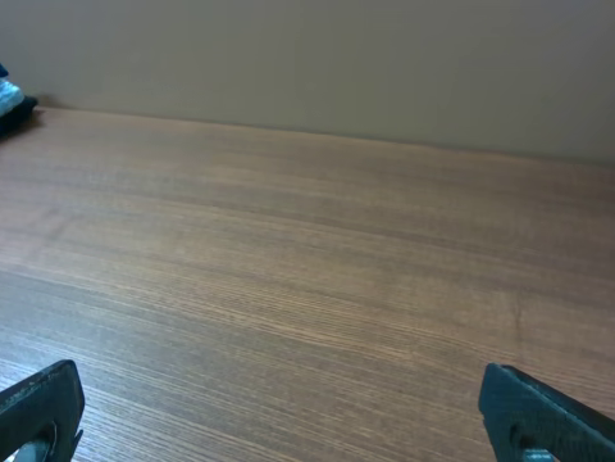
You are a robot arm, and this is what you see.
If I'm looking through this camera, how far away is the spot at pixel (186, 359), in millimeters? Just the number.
295
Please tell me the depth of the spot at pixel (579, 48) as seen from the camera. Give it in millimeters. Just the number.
471
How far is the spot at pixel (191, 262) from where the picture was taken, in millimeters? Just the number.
384
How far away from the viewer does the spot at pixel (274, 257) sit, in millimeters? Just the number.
390
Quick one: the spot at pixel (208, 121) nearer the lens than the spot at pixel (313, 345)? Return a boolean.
False
